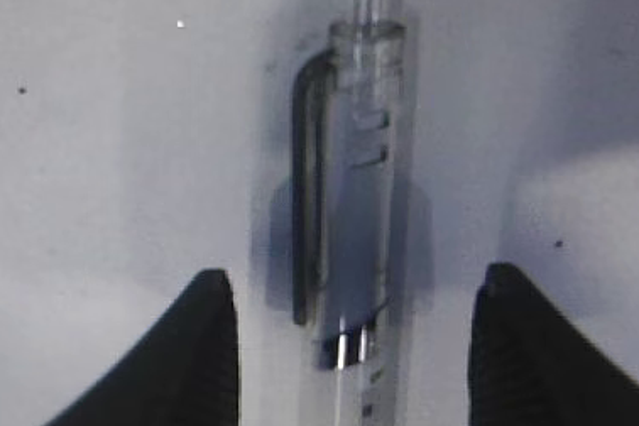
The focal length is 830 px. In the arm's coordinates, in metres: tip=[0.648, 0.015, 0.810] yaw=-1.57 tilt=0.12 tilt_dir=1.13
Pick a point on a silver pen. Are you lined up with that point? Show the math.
Silver pen: at (347, 90)
Going straight down, the gripper lands at: (349, 281)
Offset right in the picture ≈ -0.001 m
Offset up in the picture ≈ 0.028 m
Picture right, in the arm's axes = (cos(yaw), sin(yaw)) = (cos(-1.57), sin(-1.57)) = (0.001, -1.000)
Picture up, in the arm's axes = (-sin(yaw), cos(yaw)) = (1.000, 0.001)
Move = offset right * picture right + offset up * picture up = -0.001 * (0.001, -1.000) + 0.028 * (1.000, 0.001) = (0.028, 0.001) m
Target = tip + move = (0.648, 0.015) + (0.028, 0.001) = (0.676, 0.016) m
Length of the move = sqrt(0.028^2 + 0.001^2) = 0.028 m
Lined up (within 0.02 m)? 0.028 >= 0.02, so no
